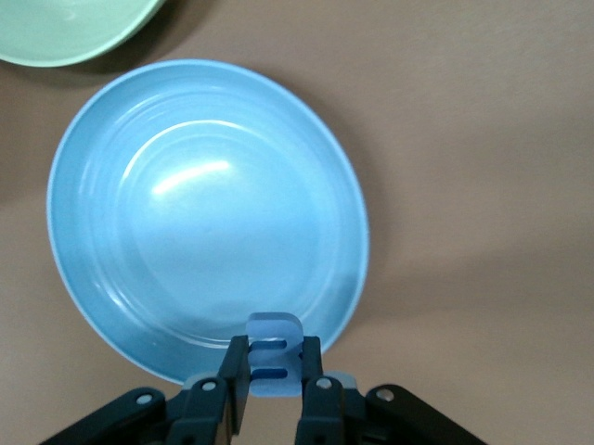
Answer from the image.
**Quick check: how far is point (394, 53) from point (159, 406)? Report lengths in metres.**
Best guess: 0.200 m.

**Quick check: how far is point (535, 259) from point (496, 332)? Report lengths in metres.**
Best guess: 0.051 m.

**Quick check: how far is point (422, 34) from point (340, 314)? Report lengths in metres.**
Best guess: 0.164 m.

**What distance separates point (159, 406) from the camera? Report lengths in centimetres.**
Approximately 10.7 cm.

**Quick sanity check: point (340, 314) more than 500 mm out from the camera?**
no

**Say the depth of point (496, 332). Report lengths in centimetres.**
About 22.0 cm from the camera.

